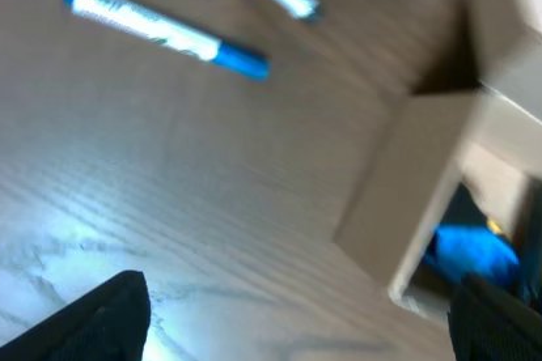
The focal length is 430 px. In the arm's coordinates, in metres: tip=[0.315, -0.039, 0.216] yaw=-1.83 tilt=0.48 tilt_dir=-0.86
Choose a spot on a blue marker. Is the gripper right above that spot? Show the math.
Blue marker: at (97, 4)
Spot straight below the gripper: (207, 170)
Error right in the image: about -0.071 m
Error up in the image: about 0.112 m
Image right, in the arm's axes = (cos(yaw), sin(yaw)) = (cos(-1.83), sin(-1.83)) = (-0.256, -0.967)
Image up, in the arm's axes = (-sin(yaw), cos(yaw)) = (0.967, -0.256)
Move = error right * image right + error up * image up = -0.071 * (-0.256, -0.967) + 0.112 * (0.967, -0.256) = (0.126, 0.040) m
Target = tip + move = (0.315, -0.039) + (0.126, 0.040) = (0.441, 0.001) m
Length of the move = sqrt(0.126^2 + 0.040^2) = 0.132 m
Lined up (within 0.02 m)? 0.132 >= 0.02, so no
